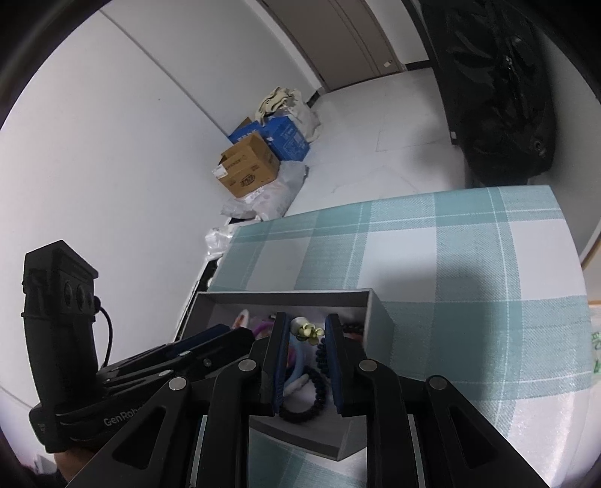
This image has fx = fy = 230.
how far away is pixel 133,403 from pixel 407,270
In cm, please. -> 20.7 centimeters
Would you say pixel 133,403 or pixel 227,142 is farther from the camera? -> pixel 227,142
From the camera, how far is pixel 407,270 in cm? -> 18.5 centimeters
